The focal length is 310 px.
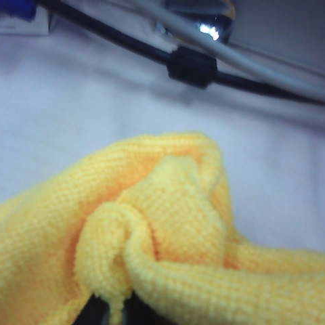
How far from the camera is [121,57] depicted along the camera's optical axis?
166 millimetres

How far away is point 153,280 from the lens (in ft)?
0.274

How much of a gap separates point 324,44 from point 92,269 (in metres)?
0.169

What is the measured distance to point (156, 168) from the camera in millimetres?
109

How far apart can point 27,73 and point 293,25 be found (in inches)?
5.59

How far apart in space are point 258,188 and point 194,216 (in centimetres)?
5.9

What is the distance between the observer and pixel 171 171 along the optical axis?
0.106 meters

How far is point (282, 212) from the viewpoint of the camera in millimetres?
140

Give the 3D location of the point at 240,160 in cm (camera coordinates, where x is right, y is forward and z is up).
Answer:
(3.7, 14.9, 0.1)

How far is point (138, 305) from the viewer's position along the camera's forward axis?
0.270ft

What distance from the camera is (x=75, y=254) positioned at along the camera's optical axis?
0.102 metres

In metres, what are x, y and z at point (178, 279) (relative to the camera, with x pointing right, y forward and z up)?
(0.004, 0.083, -0.031)

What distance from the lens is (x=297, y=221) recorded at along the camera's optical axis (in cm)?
14.0

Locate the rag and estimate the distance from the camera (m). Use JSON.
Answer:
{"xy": [151, 238], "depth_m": 0.097}

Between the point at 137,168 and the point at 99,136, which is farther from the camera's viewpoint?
the point at 99,136

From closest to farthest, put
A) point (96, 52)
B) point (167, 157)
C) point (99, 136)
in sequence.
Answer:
point (167, 157)
point (99, 136)
point (96, 52)

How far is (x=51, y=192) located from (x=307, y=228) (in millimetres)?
109

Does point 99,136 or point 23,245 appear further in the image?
point 99,136
